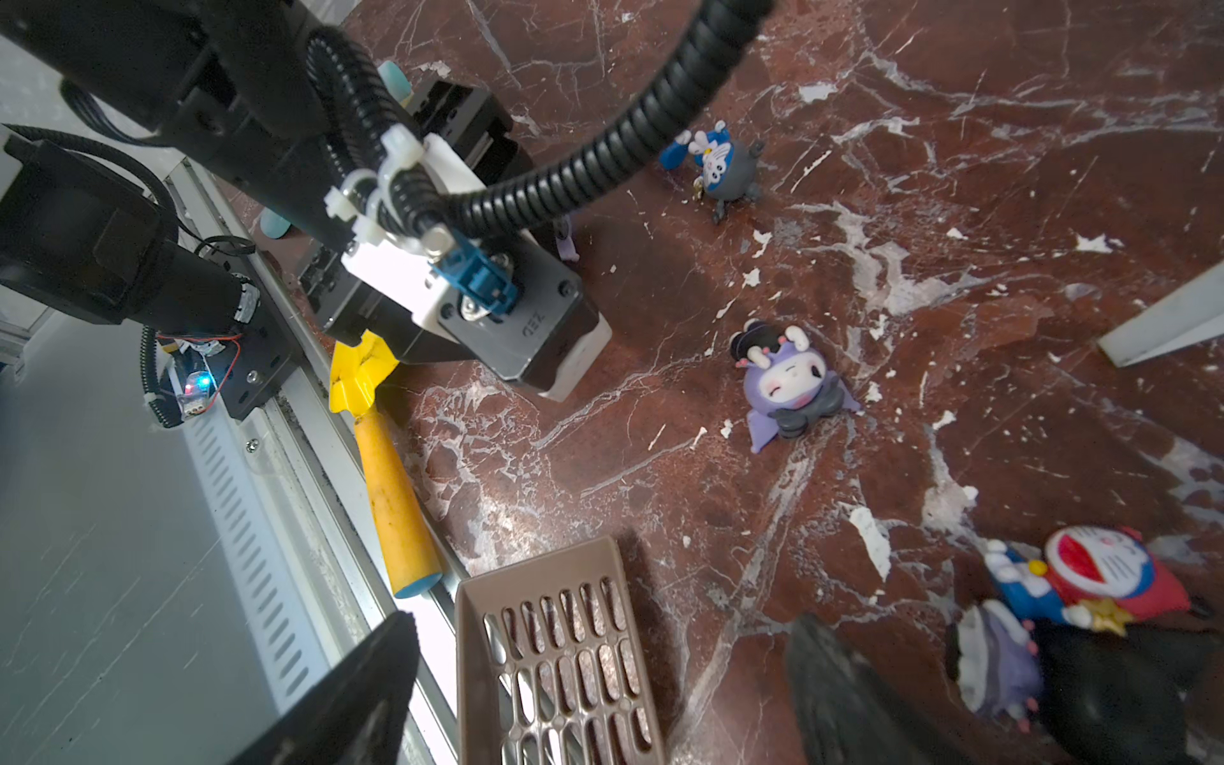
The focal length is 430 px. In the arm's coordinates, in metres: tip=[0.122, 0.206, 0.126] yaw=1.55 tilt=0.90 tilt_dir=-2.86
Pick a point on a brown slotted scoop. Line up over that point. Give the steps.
Brown slotted scoop: at (563, 662)
Where the gripper would land: (682, 597)
Gap right in the image ≈ -0.059 m
Gap up in the image ≈ -0.027 m
Image right, in the arm's axes = (cos(yaw), sin(yaw)) = (cos(1.55), sin(1.55)) = (0.021, 1.000)
Image up, in the arm's axes = (-sin(yaw), cos(yaw)) = (-1.000, 0.021)
Move = gap right × image right + gap up × image up = -0.059 × (0.021, 1.000) + (-0.027) × (-1.000, 0.021) = (0.026, -0.060) m
Goal = tip + move = (0.122, 0.206) + (0.026, -0.060) = (0.148, 0.146) m
Distance to move = √(0.026² + (-0.060)²) = 0.065 m
Lined up before moving (within 0.02 m)? 0.065 ≥ 0.02, so no
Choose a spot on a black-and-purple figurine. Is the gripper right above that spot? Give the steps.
Black-and-purple figurine: at (794, 384)
Where the gripper would land: (682, 597)
Gap right in the image ≈ 0.058 m
Gap up in the image ≈ 0.078 m
Image right, in the arm's axes = (cos(yaw), sin(yaw)) = (cos(1.55), sin(1.55)) = (0.021, 1.000)
Image up, in the arm's axes = (-sin(yaw), cos(yaw)) = (-1.000, 0.021)
Move = gap right × image right + gap up × image up = 0.058 × (0.021, 1.000) + 0.078 × (-1.000, 0.021) = (-0.077, 0.060) m
Goal = tip + move = (0.122, 0.206) + (-0.077, 0.060) = (0.045, 0.266) m
Distance to move = √((-0.077)² + 0.060²) = 0.098 m
Lined up (within 0.02 m)? 0.098 ≥ 0.02, so no
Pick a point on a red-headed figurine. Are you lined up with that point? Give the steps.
Red-headed figurine: at (1092, 569)
Where the gripper would land: (682, 597)
Gap right in the image ≈ 0.139 m
Gap up in the image ≈ 0.011 m
Image right, in the arm's axes = (cos(yaw), sin(yaw)) = (cos(1.55), sin(1.55)) = (0.021, 1.000)
Image up, in the arm's axes = (-sin(yaw), cos(yaw)) = (-1.000, 0.021)
Move = gap right × image right + gap up × image up = 0.139 × (0.021, 1.000) + 0.011 × (-1.000, 0.021) = (-0.008, 0.139) m
Goal = tip + move = (0.122, 0.206) + (-0.008, 0.139) = (0.114, 0.345) m
Distance to move = √((-0.008)² + 0.139²) = 0.139 m
Lined up (within 0.02 m)? 0.139 ≥ 0.02, so no
